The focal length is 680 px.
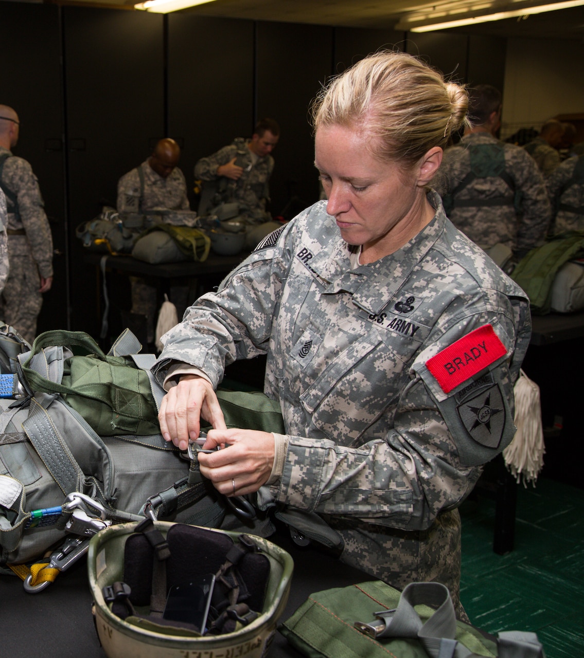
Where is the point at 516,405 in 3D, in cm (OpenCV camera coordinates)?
(84, 29, 255)

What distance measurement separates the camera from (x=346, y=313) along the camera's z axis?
113 centimetres

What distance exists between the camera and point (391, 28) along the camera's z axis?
761 centimetres

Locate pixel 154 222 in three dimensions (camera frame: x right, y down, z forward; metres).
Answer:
(-0.93, -0.72, 4.60)

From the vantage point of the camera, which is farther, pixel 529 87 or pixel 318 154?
pixel 529 87

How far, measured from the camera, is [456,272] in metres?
1.04

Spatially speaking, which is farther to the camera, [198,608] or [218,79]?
[218,79]

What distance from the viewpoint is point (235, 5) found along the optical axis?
618 centimetres

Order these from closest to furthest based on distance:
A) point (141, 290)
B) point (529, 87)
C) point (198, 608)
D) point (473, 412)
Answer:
point (198, 608)
point (473, 412)
point (141, 290)
point (529, 87)

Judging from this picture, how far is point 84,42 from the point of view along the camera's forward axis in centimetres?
569

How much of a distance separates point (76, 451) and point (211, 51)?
6.16 metres

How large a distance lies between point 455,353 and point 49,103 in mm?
5418

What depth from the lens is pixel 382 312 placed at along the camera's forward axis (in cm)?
109

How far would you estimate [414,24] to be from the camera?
7.45m

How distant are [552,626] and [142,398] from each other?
5.64ft

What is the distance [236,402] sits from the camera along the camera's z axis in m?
1.20

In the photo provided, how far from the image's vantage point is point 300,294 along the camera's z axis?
1.21m

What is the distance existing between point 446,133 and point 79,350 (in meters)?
1.95

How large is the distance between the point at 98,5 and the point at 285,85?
2005 millimetres

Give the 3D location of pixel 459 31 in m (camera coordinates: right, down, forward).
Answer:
(1.96, -3.50, 7.97)

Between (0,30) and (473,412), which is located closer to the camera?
(473,412)

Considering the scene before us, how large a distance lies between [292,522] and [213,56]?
6.20m

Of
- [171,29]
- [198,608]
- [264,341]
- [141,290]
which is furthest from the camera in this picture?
[171,29]
